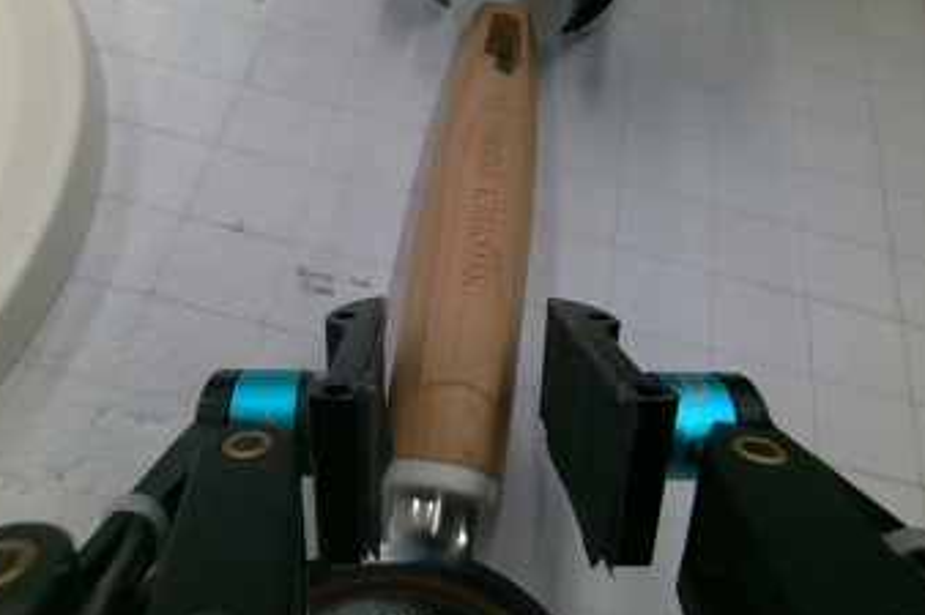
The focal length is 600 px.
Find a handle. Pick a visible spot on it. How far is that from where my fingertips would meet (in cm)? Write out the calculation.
Where the fingertips would meet: pixel (458, 358), depth ~ 11.4 cm
Handle: pixel (452, 375), depth ~ 9.0 cm
Ahead = object depth - fingertip depth = 9.0 - 11.4 = -2.4 cm
Right of the fingertips ~ -0.3 cm
Down from the fingertips ~ 0.1 cm
Distance = sqrt(ahead**2 + right**2 + down**2) = sqrt((-2.4)**2 + (-0.3)**2 + 0.1**2) = 2.4 cm
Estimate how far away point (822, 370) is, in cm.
13.3
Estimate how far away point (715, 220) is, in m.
0.145
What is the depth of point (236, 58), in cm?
14.6
